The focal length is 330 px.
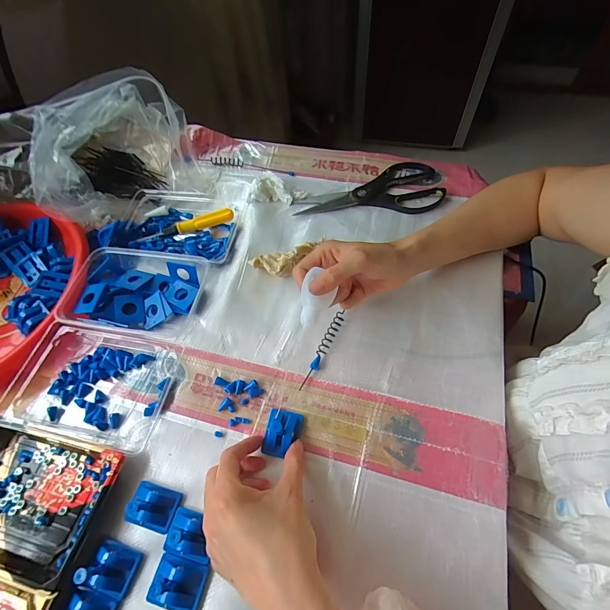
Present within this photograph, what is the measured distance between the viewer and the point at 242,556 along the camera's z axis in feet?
0.773

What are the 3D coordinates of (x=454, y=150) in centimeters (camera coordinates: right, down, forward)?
(86.2, -89.5, 193.0)

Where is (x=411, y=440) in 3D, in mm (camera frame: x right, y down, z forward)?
(105, 133, 328)

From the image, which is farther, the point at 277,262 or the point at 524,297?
the point at 524,297

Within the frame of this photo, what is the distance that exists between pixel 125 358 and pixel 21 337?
0.498 ft

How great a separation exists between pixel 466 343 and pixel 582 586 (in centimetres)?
21.3

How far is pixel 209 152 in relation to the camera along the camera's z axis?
60.3 cm

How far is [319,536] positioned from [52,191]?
55.5cm

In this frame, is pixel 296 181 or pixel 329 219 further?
pixel 296 181

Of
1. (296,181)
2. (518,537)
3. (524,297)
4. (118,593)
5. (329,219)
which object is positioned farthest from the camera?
(524,297)

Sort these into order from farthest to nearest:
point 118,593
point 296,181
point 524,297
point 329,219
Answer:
1. point 524,297
2. point 296,181
3. point 329,219
4. point 118,593

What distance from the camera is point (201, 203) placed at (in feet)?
1.661

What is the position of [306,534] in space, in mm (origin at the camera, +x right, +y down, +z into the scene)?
(1, 171, 249)

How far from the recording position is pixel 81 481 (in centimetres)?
33.1

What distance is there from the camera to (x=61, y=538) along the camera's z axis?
30.7 cm

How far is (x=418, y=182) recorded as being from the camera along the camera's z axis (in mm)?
526

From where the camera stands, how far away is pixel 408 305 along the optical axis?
1.356ft

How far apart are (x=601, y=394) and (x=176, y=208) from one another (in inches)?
21.26

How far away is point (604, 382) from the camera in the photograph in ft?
0.844

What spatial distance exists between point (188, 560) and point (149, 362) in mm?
203

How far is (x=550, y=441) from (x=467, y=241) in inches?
8.79

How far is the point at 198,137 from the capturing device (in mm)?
603

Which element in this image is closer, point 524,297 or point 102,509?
point 102,509
